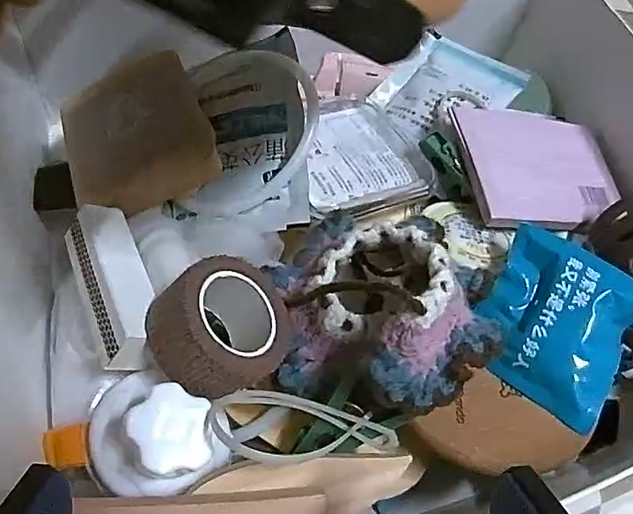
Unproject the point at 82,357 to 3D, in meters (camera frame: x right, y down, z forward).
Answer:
(-0.088, 0.036, 0.187)

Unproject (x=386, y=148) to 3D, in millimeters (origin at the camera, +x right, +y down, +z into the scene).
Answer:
(35, -54, 265)

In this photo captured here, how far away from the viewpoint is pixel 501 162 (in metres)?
0.245

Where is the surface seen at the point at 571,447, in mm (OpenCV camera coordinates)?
(97, 68, 178)

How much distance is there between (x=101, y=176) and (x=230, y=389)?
11.0cm

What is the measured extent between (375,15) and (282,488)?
13.7 centimetres

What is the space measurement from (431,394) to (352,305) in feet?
0.140

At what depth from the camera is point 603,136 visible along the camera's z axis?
0.892 feet

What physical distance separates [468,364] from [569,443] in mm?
59

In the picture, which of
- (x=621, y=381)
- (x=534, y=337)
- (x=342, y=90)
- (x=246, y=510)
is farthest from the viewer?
(x=342, y=90)

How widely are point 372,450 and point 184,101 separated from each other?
0.530 ft

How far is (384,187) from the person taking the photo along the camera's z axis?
250 mm

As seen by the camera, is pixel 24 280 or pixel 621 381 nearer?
pixel 24 280

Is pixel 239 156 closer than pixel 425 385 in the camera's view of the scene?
No

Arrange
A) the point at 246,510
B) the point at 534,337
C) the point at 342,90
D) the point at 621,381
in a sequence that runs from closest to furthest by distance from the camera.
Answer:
the point at 246,510, the point at 534,337, the point at 621,381, the point at 342,90

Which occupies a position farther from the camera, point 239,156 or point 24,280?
point 239,156

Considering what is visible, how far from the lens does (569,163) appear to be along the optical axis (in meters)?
0.258

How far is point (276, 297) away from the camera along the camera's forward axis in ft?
0.597

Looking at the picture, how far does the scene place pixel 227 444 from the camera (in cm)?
16.3

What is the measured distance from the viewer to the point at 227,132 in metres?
0.241

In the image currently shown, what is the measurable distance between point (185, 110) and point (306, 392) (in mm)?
128

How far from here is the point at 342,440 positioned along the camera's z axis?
0.556 ft

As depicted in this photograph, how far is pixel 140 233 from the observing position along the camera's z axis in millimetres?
209
